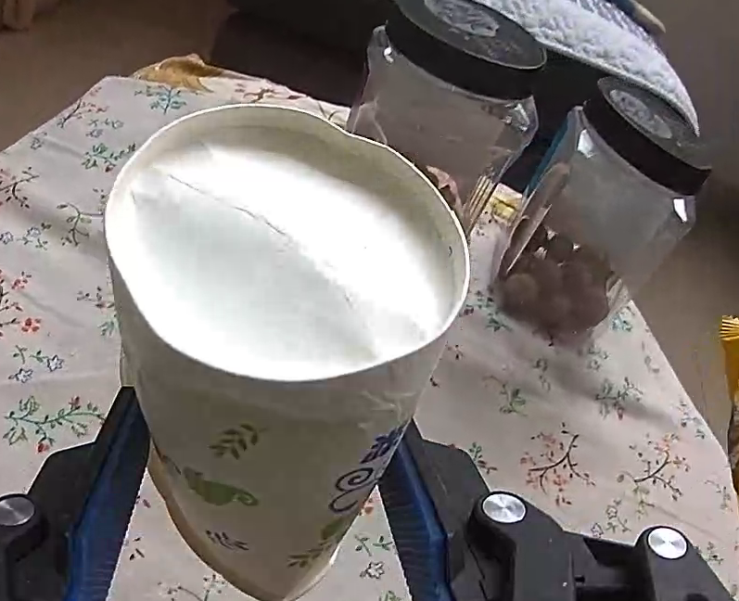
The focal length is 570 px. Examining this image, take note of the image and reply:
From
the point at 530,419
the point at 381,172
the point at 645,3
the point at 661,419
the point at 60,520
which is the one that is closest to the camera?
the point at 60,520

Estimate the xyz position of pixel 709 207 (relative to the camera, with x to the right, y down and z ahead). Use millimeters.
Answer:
(894, -216, 1279)

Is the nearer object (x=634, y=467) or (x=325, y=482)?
(x=325, y=482)

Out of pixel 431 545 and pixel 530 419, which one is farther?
pixel 530 419

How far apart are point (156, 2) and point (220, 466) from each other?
1.327 metres

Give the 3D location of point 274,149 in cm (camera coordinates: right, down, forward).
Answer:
(-1.5, -2.5, 9.0)

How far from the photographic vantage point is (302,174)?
0.291 feet

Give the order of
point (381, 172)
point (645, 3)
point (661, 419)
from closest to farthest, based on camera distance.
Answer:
1. point (381, 172)
2. point (661, 419)
3. point (645, 3)

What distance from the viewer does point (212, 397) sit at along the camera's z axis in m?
0.073

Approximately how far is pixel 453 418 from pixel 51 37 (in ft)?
3.500

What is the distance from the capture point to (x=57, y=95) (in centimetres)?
81.2

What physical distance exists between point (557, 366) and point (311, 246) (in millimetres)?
332

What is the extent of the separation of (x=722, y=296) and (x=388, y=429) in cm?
122.0

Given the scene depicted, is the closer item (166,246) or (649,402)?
(166,246)

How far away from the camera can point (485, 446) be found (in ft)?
1.053

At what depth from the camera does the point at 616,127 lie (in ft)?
0.985

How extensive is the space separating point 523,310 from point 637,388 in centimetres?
11.2

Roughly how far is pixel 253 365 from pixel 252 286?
0.012 metres

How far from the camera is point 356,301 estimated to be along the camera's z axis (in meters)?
0.077

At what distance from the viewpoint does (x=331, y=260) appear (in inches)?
3.15

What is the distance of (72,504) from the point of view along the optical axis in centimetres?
7.4

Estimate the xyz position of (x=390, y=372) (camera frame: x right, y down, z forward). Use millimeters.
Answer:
(3, 9, 74)

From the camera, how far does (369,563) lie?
258 mm
